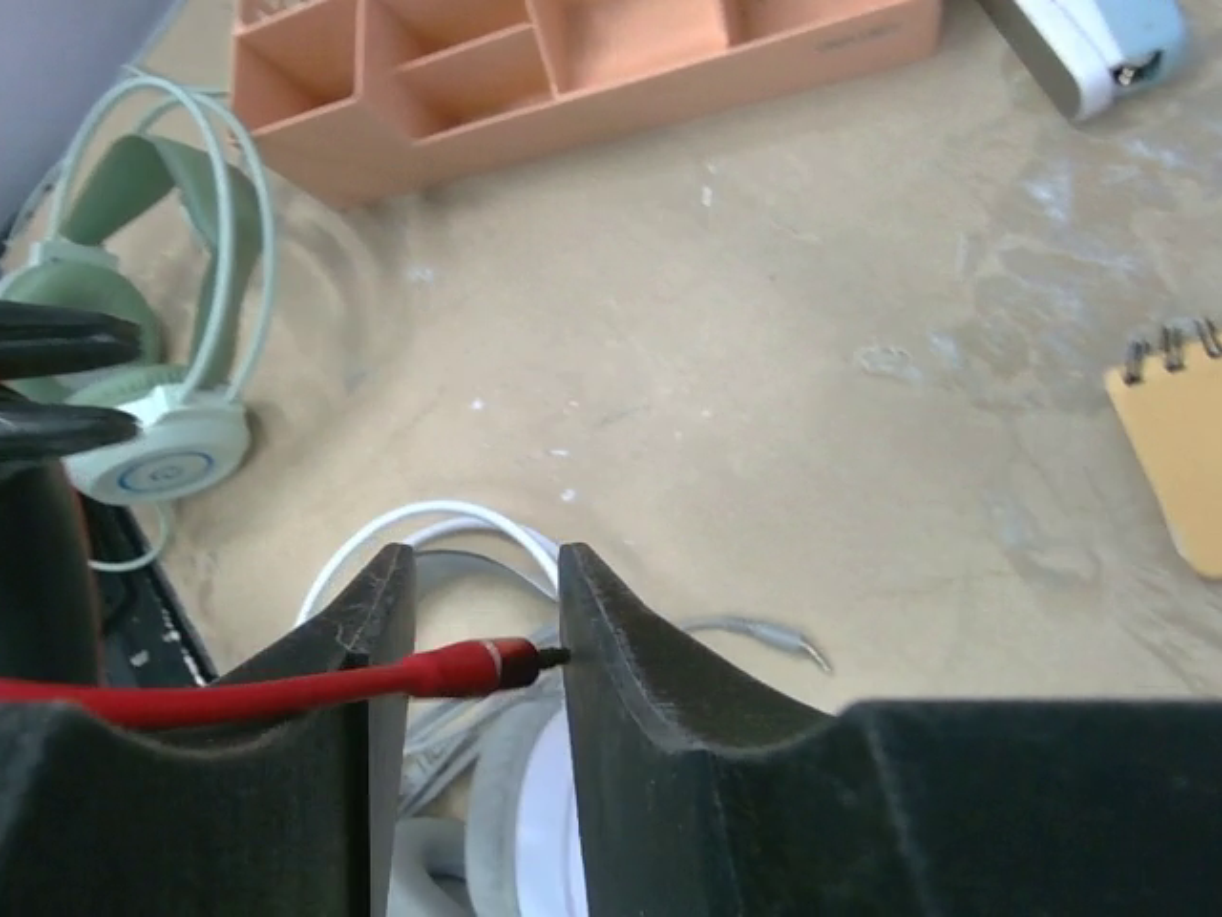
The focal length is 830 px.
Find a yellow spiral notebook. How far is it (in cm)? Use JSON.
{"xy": [1201, 381], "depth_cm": 28.8}
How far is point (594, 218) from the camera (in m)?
0.42
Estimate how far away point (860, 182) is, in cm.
36.2
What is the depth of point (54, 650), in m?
0.20
